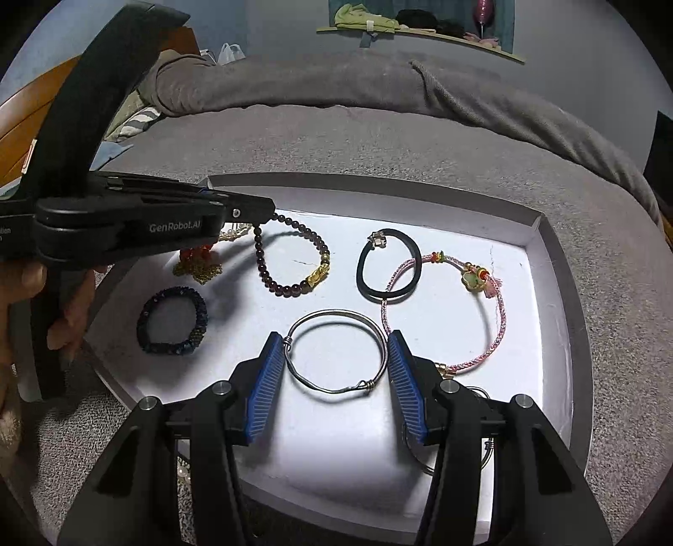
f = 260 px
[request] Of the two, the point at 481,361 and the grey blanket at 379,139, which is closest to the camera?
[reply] The point at 481,361
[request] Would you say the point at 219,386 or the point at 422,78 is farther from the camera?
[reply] The point at 422,78
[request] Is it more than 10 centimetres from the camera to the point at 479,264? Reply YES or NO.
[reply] YES
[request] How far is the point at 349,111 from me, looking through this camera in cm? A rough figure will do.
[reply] 45 centimetres
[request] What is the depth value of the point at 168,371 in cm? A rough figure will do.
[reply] 12 centimetres
